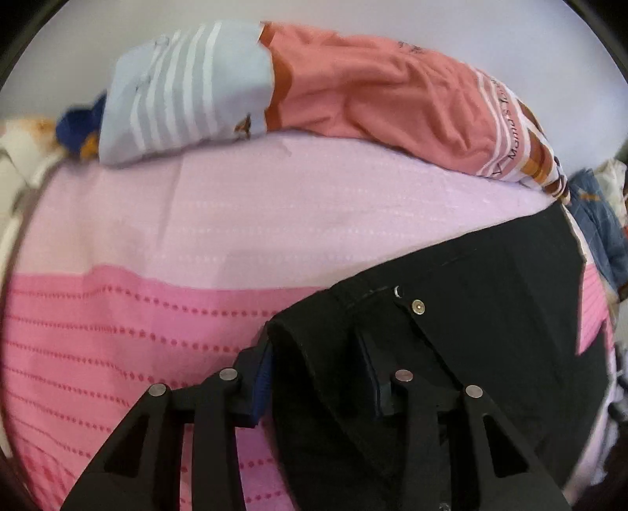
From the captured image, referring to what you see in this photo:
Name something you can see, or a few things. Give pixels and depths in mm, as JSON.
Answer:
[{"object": "pants", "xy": [491, 295], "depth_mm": 151}, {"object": "metal button", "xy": [417, 306], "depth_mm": 130}]

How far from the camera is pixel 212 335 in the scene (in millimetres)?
113

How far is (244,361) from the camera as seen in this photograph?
8.7 cm

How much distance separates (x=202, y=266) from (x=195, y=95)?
0.433ft

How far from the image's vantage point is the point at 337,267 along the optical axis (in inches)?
5.84

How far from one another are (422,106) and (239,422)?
11.28 inches

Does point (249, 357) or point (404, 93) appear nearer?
point (249, 357)

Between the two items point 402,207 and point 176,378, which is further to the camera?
point 402,207

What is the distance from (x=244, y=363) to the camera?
0.086 metres

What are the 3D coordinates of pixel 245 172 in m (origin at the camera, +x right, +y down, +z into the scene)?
(-0.052, -0.069, 0.166)

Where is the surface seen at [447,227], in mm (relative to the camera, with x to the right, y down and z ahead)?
(119, -35, 192)

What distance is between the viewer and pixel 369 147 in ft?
0.710

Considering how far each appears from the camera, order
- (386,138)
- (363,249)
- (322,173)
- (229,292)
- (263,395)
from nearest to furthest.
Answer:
(263,395)
(229,292)
(363,249)
(322,173)
(386,138)

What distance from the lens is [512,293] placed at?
6.26 inches

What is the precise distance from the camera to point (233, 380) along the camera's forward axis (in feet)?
0.244

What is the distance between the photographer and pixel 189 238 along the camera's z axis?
134 millimetres

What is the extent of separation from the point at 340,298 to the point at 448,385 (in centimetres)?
8.3
